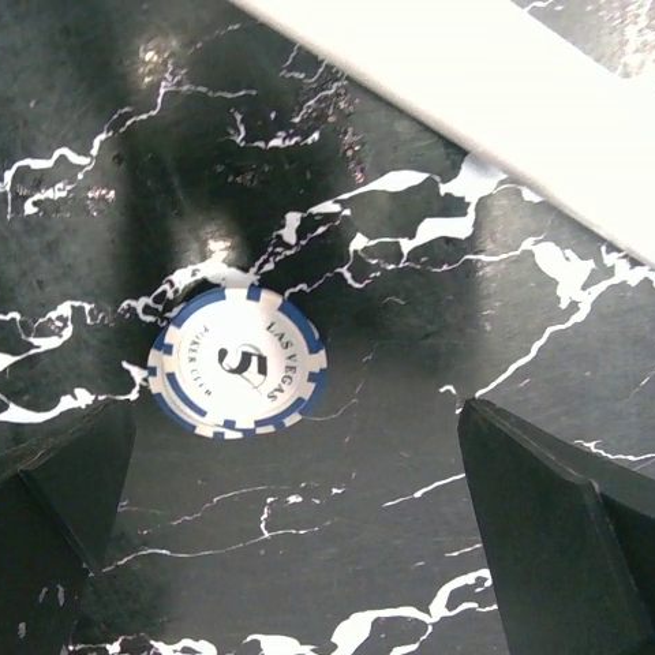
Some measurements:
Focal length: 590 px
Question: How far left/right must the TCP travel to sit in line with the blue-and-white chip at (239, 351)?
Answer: left by 1.4 centimetres

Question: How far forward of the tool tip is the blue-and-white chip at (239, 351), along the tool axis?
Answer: roughly 1.1 centimetres

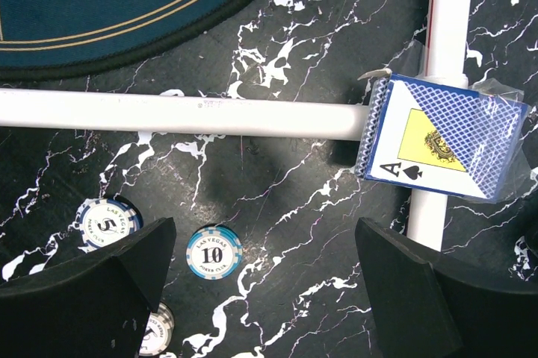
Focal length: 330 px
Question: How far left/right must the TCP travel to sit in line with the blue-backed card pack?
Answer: right by 11.0 centimetres

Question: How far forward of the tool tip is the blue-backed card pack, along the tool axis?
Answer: roughly 6.9 centimetres

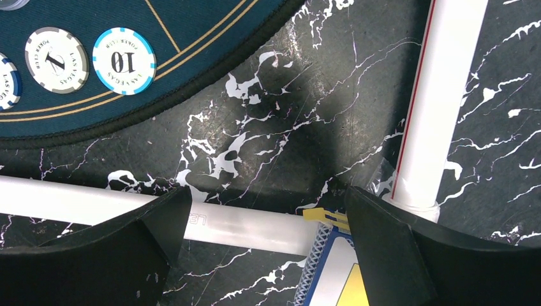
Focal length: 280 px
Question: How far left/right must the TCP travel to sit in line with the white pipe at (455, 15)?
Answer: right by 9.6 centimetres

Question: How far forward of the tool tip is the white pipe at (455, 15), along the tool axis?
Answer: roughly 6.1 centimetres

